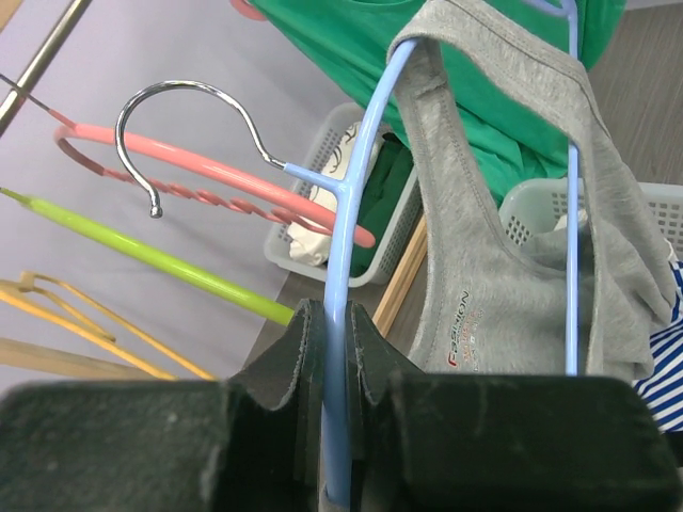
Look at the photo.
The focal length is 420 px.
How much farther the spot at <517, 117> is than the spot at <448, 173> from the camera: 14.7 inches.
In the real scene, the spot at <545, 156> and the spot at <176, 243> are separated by 23.2 inches, point to point.
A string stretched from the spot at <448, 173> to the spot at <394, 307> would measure 18.9 inches.
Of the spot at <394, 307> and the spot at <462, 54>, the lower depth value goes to the spot at <462, 54>.
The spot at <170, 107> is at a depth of 24.8 inches.
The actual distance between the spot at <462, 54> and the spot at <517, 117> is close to 4.8 inches.
